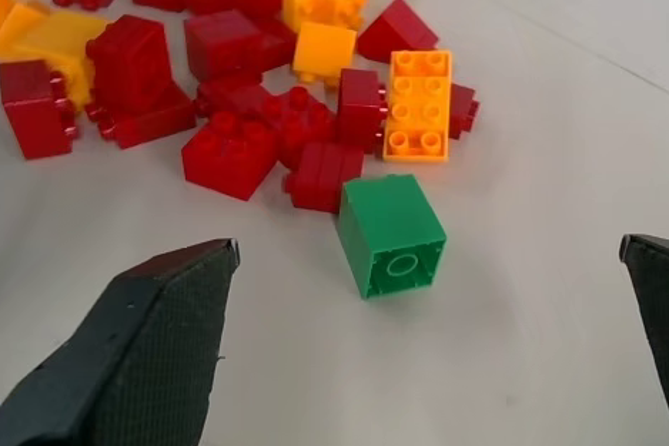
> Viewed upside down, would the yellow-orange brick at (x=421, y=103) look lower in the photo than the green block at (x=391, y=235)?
yes
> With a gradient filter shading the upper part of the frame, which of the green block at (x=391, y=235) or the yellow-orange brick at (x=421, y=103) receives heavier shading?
the yellow-orange brick
